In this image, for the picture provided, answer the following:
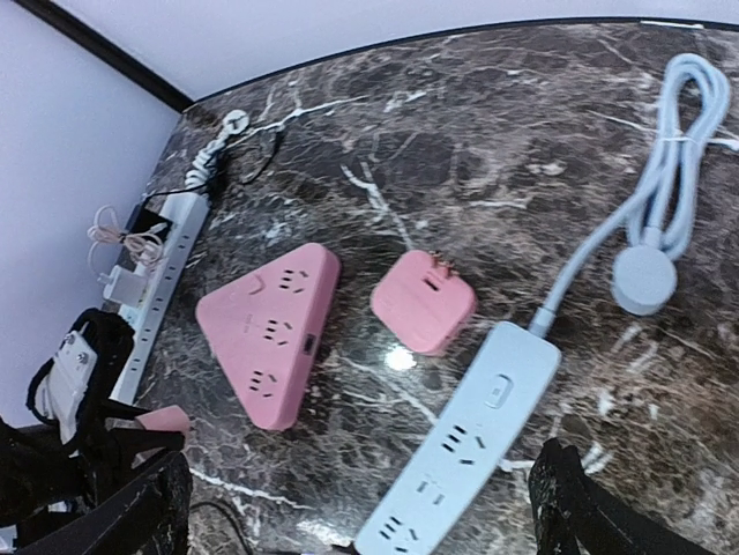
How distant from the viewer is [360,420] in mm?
274

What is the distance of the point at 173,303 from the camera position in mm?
453

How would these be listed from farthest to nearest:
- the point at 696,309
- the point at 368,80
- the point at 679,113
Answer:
the point at 368,80, the point at 679,113, the point at 696,309

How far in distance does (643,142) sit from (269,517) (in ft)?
1.35

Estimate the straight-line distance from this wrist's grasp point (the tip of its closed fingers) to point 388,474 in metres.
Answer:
0.18

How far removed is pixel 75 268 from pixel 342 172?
53.8cm

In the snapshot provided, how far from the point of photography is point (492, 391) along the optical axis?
0.678 ft

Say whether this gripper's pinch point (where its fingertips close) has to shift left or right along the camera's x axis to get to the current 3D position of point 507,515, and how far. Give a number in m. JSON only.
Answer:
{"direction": "right", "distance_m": 0.090}

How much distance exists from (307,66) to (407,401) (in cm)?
43.0

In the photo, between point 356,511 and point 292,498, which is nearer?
point 356,511

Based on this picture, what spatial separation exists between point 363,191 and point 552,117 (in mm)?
174

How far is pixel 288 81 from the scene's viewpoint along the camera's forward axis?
0.48m

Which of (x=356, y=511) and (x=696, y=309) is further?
(x=356, y=511)

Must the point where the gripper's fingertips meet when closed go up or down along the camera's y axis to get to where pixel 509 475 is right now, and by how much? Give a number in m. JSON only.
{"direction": "down", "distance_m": 0.068}

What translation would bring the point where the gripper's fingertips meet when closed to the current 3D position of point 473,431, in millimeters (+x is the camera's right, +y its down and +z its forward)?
(64, 34, 111)

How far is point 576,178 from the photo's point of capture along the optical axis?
244mm

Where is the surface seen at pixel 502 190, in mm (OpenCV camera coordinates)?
(106, -64, 273)

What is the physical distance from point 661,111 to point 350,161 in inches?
10.70

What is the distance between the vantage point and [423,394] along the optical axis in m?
0.26

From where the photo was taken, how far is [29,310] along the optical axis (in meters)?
0.51

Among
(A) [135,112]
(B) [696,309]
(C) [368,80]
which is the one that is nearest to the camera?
(B) [696,309]

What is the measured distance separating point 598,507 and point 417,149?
0.31 metres

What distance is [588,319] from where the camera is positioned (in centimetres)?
21.4

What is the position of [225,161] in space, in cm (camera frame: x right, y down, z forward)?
(-17.5, -15.4, 48.7)

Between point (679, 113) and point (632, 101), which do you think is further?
point (632, 101)

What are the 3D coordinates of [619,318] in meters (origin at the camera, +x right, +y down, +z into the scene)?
(0.157, 0.024, 0.203)

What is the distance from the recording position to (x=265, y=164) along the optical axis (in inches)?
17.14
